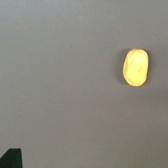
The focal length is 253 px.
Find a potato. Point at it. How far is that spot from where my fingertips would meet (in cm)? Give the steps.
Where the fingertips would meet: pixel (96, 165), depth ≈ 16.4 cm
Potato: pixel (135, 67), depth ≈ 56.3 cm
Forward = object depth - fingertip depth = 56.3 - 16.4 = 39.9 cm
Right of the fingertips ≈ 6.2 cm
Down from the fingertips ≈ -6.9 cm
Distance = √(forward² + right² + down²) = √(39.9² + 6.2² + (-6.9)²) = 41.0 cm
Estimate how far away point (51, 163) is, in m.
0.674
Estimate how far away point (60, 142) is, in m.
0.662
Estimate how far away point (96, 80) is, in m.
0.628
